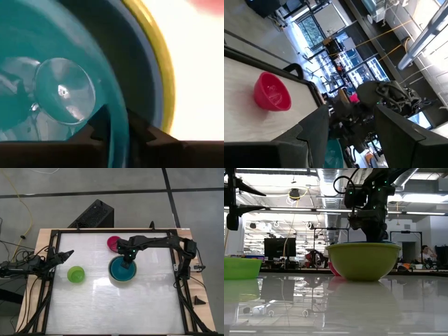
Does the camera see the spot at pixel 221,78 from a shorter distance than the spot at pixel 24,55?
Answer: No
Tell me the distance between the camera and the spot at pixel 36,52. Answer in a sentence.
Answer: I'd say 5.0in.
what depth is the spot at pixel 206,106 at
Answer in a sentence.
Answer: I'd estimate 6.3in.
How far does the spot at pixel 80,71 sit from the spot at pixel 64,109? Tell me briefly.
Answer: Approximately 1.6in.
